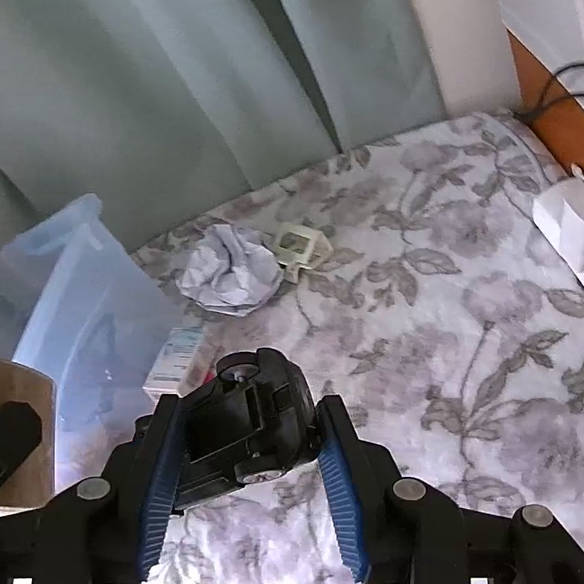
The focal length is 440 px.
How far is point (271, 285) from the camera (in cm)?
38.9
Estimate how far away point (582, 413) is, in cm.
20.2
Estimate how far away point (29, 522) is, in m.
0.069
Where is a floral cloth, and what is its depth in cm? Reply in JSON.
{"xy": [465, 353], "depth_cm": 27.4}
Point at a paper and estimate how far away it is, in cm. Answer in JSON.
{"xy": [230, 275], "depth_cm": 39.9}
